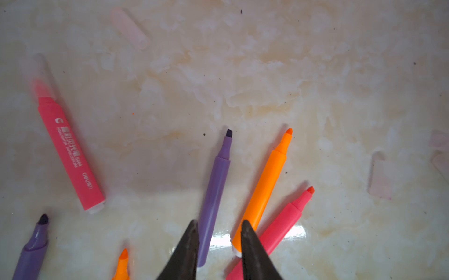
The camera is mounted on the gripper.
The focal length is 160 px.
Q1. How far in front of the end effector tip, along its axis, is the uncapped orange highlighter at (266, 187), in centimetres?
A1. 5cm.

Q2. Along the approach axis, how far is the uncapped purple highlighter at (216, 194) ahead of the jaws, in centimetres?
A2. 5cm.

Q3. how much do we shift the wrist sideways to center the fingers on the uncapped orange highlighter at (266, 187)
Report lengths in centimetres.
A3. Right by 5cm.

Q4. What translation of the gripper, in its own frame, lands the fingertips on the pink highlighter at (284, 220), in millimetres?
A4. Right by 64mm / down by 44mm / forward by 39mm.

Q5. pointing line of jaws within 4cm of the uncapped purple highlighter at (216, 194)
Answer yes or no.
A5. Yes.

